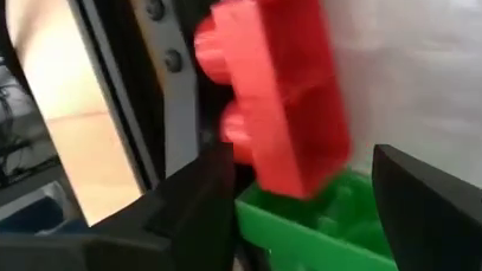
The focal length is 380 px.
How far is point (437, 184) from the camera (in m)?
0.08
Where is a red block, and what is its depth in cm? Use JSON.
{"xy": [278, 92], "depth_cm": 11.7}
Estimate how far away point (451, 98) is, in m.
0.12
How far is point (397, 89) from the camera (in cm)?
12.7
